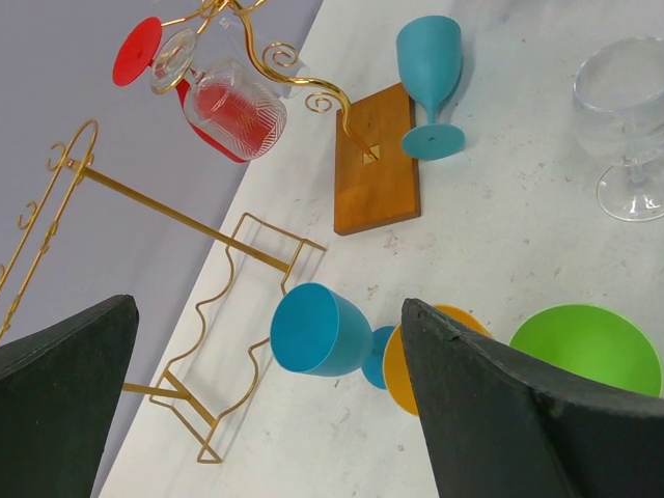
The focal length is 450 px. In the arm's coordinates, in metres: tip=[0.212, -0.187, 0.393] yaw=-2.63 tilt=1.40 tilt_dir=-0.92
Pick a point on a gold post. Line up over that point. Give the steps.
Gold post: at (88, 171)
Where the gripper would land: (530, 419)
Error right in the image ≈ -0.297 m
Error up in the image ≈ 0.229 m
Image right, in the arm's axes = (cos(yaw), sin(yaw)) = (cos(-2.63), sin(-2.63)) = (-0.872, -0.490)
Image up, in the arm's axes = (-sin(yaw), cos(yaw)) = (0.490, -0.872)
Move = error right * image right + error up * image up = -0.297 * (-0.872, -0.490) + 0.229 * (0.490, -0.872) = (0.371, -0.054) m
Target = tip + move = (0.212, -0.187) + (0.371, -0.054) = (0.583, -0.241) m
Length of the move = sqrt(0.371^2 + (-0.054)^2) = 0.375 m
Lined up to begin with (within 0.02 m)? 0.375 >= 0.02, so no
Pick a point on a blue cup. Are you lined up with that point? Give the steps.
Blue cup: at (320, 329)
Where the gripper would land: (530, 419)
Error right in the image ≈ -0.161 m
Error up in the image ≈ 0.091 m
Image right, in the arm's axes = (cos(yaw), sin(yaw)) = (cos(-2.63), sin(-2.63)) = (-0.872, -0.490)
Image up, in the arm's axes = (-sin(yaw), cos(yaw)) = (0.490, -0.872)
Move = error right * image right + error up * image up = -0.161 * (-0.872, -0.490) + 0.091 * (0.490, -0.872) = (0.185, 0.000) m
Target = tip + move = (0.212, -0.187) + (0.185, 0.000) = (0.397, -0.187) m
Length of the move = sqrt(0.185^2 + 0.000^2) = 0.185 m
Lined up (within 0.02 m)? 0.185 >= 0.02, so no
